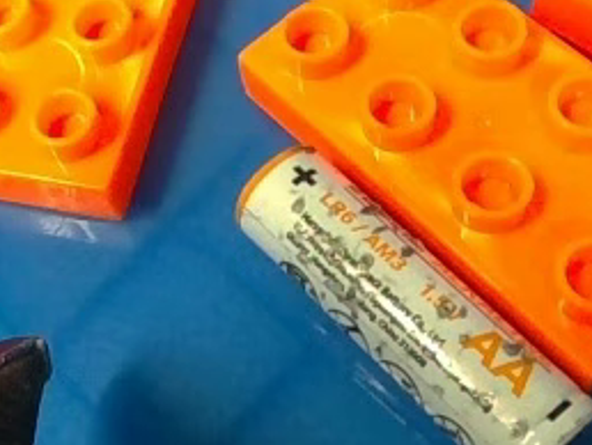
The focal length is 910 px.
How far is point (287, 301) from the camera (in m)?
0.12
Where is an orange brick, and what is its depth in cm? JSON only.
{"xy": [508, 180], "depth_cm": 10.9}
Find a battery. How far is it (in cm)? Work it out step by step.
Pixel: (416, 319)
Edges: (369, 354), (450, 273)
Size in pixels = sqrt((450 - 369)**2 + (354 - 273)**2) = 115 px
Real size ~ 1.3 cm
Depth = focal length * real size / size in pixels = 910 * 1.3 / 115 = 10.3 cm
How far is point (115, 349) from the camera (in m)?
0.12
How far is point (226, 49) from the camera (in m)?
0.13
